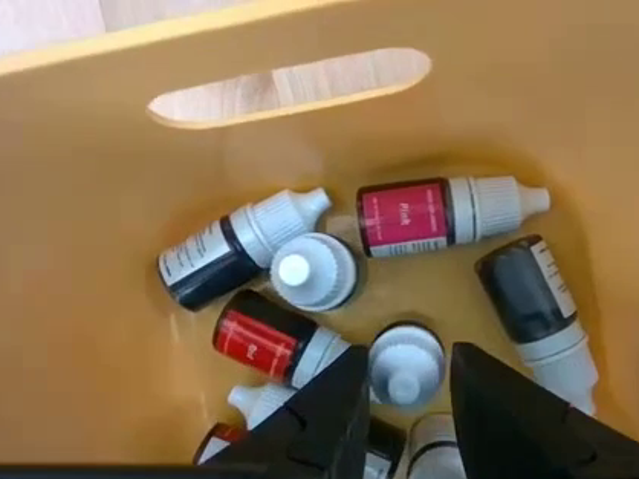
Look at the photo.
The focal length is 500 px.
Query: in this photo, which way does the red label seen at (271, 337) have to slide to end up at the small upright dropper bottle: right or left?
Result: right
Query: Should the gripper move down or up in the image if it needs to back off from the black label seen at (233, 250)?
Result: down
Query: In this photo, is the gripper on the right or the left side of the black label seen at (233, 250)?
Result: right
Query: When the black label seen at (233, 250) is moved to the small upright dropper bottle, is the motion up or down in the image?
Result: down
Query: If the robot picked up the red label seen at (271, 337) and carried it over to the black label seen at (233, 250), would it move up or down in the image?
Result: up
